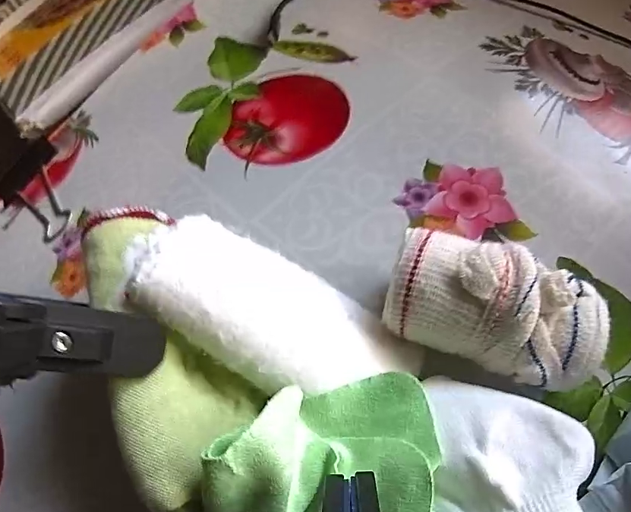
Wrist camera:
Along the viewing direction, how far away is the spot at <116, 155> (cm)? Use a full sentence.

The z-distance from the camera to the spot at <116, 155> is 25.6 centimetres.

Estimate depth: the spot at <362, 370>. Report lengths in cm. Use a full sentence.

The spot at <362, 370> is at a depth of 14.8 centimetres.

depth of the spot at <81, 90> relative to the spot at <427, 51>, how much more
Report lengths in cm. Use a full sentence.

From the camera, the spot at <81, 90> is more distant than the spot at <427, 51> by 7.2 centimetres.

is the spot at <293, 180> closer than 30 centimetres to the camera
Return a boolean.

True

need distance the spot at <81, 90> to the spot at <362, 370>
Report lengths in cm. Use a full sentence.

From the spot at <81, 90> to the spot at <362, 370> it is 31.9 centimetres.

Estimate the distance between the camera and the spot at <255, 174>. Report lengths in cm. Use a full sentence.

The spot at <255, 174> lies at roughly 22.8 centimetres from the camera.

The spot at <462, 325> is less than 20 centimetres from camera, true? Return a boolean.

True

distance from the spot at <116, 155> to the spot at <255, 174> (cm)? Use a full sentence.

The distance of the spot at <116, 155> from the spot at <255, 174> is about 9.4 centimetres.

